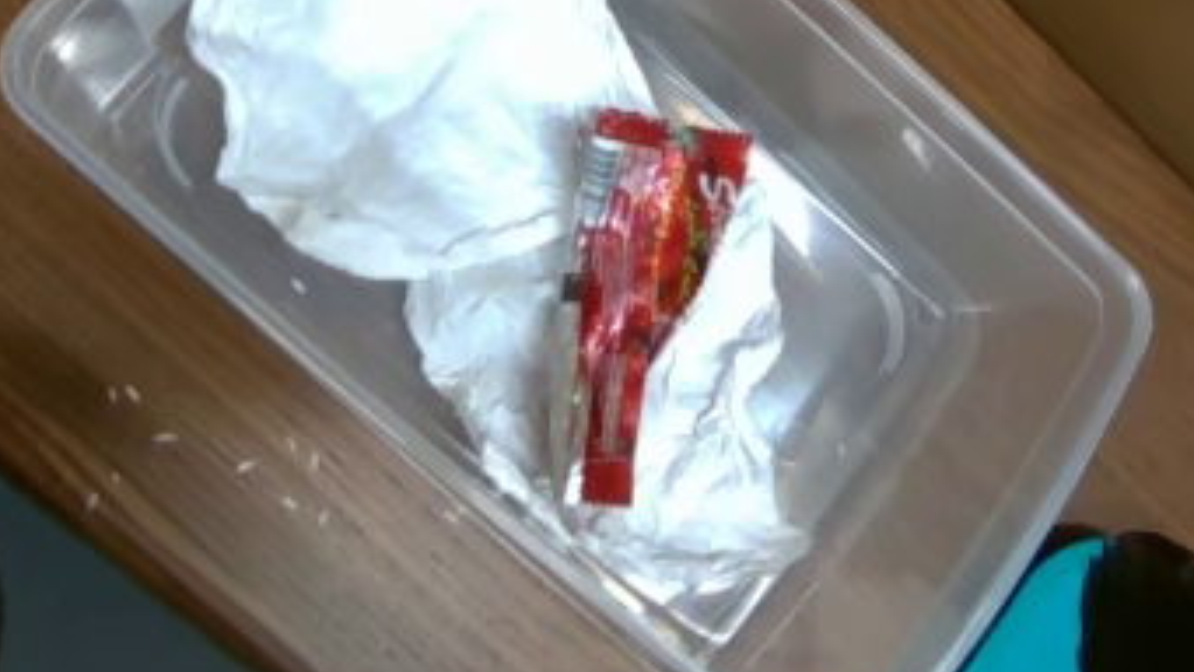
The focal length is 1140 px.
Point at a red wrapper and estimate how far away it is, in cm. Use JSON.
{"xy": [632, 292], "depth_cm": 38.8}
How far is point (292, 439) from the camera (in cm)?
39.4
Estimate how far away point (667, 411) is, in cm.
39.9
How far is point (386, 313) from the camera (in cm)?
40.2
